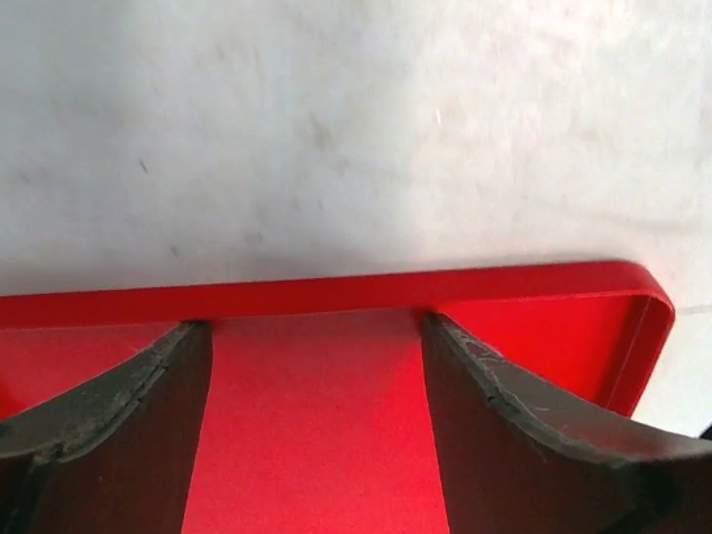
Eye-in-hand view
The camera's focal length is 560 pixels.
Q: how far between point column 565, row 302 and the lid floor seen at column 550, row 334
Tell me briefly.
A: Close to 0.012 meters.
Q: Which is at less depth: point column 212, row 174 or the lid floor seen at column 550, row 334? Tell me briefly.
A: point column 212, row 174
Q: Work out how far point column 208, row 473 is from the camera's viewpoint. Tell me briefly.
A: It's 0.197 meters away.
